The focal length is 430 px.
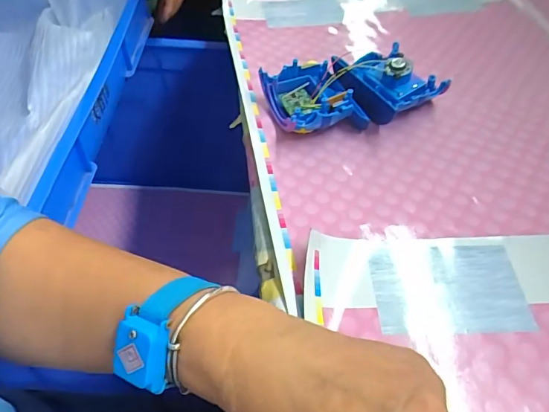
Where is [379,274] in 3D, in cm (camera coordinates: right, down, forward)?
(7.8, 5.1, 32.0)

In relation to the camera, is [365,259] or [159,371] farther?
[365,259]

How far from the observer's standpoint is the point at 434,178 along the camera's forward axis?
0.38 metres

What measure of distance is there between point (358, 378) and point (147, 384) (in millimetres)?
105

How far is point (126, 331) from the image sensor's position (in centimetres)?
22.0

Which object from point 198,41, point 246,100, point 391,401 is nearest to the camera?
point 391,401

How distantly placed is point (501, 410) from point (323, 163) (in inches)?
9.05

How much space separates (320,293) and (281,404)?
12.4cm

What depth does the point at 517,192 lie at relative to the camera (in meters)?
0.37

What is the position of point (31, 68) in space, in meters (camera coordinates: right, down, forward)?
(-0.328, -0.186, 0.580)

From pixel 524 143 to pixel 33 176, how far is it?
473 millimetres

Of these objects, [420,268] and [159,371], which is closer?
[159,371]

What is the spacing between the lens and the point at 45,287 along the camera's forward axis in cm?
24.4

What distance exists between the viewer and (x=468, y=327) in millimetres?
295

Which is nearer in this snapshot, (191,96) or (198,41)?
(198,41)

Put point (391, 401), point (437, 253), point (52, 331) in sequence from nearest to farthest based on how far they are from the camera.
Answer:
point (391, 401)
point (52, 331)
point (437, 253)

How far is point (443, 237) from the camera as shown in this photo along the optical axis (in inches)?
13.38

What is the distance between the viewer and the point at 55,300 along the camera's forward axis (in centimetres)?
24.6

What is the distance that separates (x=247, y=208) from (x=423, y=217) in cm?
62.2

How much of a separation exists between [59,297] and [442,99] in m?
0.39

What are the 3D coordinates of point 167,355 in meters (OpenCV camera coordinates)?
(-0.055, 0.077, 0.221)

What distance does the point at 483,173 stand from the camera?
1.264 ft

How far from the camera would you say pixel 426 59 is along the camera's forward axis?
0.50m
